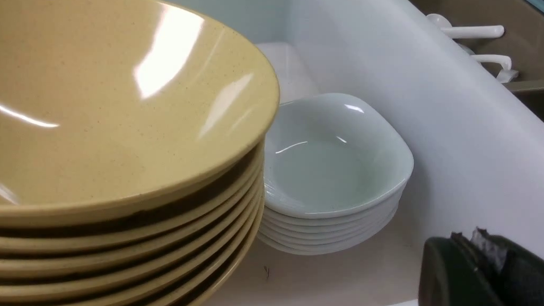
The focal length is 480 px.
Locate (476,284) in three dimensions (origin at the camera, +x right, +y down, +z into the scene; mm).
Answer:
(40, 25, 92)

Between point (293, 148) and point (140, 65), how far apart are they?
5.36 inches

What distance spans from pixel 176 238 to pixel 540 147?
0.207 m

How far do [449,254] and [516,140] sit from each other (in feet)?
0.693

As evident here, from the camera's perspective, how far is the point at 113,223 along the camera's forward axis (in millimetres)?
195

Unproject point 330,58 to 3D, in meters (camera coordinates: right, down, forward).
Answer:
(0.064, -0.104, 0.523)

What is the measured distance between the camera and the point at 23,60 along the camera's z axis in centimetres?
33.1

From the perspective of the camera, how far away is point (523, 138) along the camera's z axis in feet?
0.915

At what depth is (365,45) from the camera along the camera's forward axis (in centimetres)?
44.6

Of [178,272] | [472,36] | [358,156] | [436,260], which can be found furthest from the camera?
[472,36]

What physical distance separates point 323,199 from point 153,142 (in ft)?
0.417

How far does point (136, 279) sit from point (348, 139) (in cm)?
23.4

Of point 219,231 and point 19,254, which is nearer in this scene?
point 19,254

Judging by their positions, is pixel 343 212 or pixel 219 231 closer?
pixel 219 231

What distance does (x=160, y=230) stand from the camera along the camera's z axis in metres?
0.202

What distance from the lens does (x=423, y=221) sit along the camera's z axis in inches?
15.01

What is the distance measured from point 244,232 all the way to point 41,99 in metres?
0.182

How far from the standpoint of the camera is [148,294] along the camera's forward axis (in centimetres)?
21.7

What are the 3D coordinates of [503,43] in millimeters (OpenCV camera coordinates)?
(287, -136, 589)

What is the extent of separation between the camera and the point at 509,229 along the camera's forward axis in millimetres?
293

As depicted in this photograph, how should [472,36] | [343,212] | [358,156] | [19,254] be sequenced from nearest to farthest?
[19,254], [343,212], [358,156], [472,36]

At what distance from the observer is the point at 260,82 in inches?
11.43

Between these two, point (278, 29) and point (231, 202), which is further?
point (278, 29)
